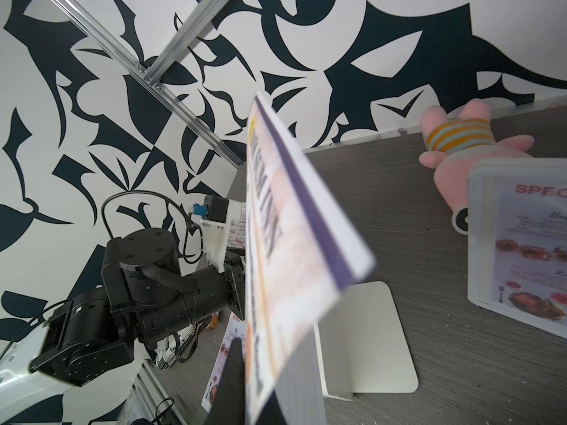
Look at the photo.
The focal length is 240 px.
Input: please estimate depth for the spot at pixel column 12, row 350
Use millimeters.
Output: The spot at pixel column 12, row 350 sits about 225 millimeters away.
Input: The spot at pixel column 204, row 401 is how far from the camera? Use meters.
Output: Depth: 0.52 meters.
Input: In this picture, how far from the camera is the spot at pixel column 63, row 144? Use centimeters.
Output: The camera is 54 centimeters from the spot at pixel column 63, row 144.
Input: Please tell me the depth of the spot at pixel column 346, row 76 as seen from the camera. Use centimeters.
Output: I'd say 52 centimeters.
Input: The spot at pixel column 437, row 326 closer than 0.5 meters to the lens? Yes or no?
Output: Yes
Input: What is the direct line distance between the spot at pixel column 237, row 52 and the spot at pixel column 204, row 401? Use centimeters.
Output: That's roughly 75 centimeters.
